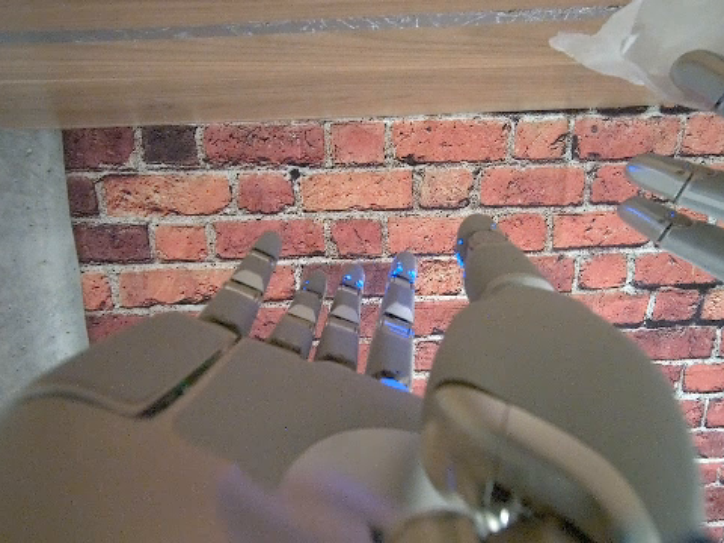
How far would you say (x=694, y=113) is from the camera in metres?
0.554

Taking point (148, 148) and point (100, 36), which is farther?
point (148, 148)

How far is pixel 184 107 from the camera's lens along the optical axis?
1.496 ft

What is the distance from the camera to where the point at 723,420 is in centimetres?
65.6

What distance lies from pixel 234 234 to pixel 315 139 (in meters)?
0.196

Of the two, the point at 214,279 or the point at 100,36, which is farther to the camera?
the point at 214,279

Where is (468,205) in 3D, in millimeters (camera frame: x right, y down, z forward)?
(179, -101, 565)

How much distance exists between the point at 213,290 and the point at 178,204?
0.457 feet

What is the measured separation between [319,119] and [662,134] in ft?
1.867

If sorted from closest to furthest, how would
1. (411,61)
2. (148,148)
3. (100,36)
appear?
(100,36) → (411,61) → (148,148)

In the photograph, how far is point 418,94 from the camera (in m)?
0.445

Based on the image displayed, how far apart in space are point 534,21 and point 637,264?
1.636ft

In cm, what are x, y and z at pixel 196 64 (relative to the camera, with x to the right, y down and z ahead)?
(-16.2, -18.8, 33.8)

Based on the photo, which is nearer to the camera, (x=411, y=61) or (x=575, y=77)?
(x=411, y=61)

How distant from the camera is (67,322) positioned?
572mm

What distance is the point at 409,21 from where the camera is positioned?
27.8 cm

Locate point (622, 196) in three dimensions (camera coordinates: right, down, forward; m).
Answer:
(0.446, -0.118, 0.572)

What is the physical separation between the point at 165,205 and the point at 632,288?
821mm

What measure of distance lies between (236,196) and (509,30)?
0.428m

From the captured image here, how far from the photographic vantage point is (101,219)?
54.8cm

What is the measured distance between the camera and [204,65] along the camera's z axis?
0.342 m

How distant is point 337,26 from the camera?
0.280 meters

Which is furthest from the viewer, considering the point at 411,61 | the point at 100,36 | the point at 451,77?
the point at 451,77
